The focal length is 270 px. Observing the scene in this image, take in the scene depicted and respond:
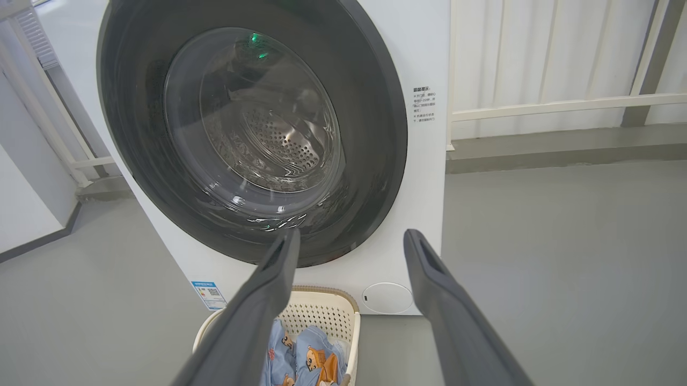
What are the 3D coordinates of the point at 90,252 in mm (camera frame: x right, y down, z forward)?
(-1026, 254, 1051)

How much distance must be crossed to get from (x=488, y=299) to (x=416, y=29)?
1.905 ft

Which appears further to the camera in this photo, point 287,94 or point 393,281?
point 393,281

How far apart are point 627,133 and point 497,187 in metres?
0.652

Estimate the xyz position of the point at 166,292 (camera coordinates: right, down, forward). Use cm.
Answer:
(-52.8, 30.6, 78.9)

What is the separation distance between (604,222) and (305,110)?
36.29 inches

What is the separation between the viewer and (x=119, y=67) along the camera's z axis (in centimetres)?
37.0

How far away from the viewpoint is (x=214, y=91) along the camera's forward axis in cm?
42.4

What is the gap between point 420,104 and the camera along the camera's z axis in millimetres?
355

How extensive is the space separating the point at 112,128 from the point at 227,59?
225 mm

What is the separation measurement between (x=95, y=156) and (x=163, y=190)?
1.304 m

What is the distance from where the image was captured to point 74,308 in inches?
30.90

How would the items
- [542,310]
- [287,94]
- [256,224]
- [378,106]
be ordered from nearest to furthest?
[378,106] → [287,94] → [256,224] → [542,310]

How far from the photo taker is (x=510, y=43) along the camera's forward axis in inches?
39.02

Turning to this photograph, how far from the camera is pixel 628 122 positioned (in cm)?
109.5

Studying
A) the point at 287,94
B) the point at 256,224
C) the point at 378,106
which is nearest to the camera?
the point at 378,106

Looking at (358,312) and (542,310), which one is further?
(542,310)

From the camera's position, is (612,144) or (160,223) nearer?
(160,223)

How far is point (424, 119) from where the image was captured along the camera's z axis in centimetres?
36.3

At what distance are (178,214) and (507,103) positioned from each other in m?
1.237

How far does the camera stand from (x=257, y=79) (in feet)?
1.311

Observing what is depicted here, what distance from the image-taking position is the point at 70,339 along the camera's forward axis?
68.0 cm

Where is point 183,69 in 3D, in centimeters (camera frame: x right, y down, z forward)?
(-23.6, -18.1, 39.2)
